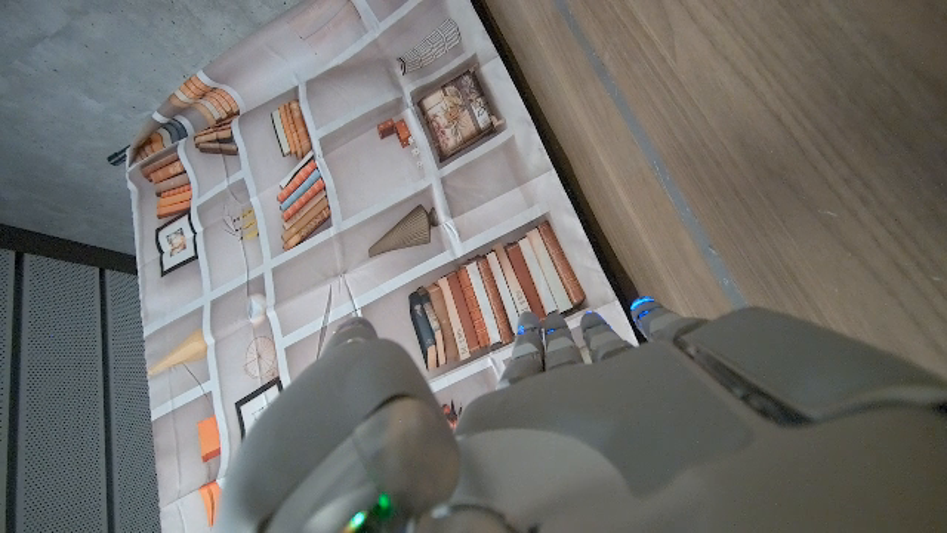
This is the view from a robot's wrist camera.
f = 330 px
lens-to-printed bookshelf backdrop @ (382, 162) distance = 61.6 centimeters
